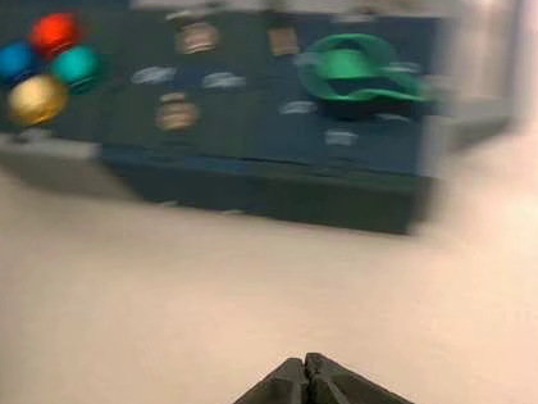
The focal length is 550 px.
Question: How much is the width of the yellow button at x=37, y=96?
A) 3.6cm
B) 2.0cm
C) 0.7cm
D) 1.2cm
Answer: A)

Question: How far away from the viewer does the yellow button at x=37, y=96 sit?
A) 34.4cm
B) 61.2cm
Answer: A)

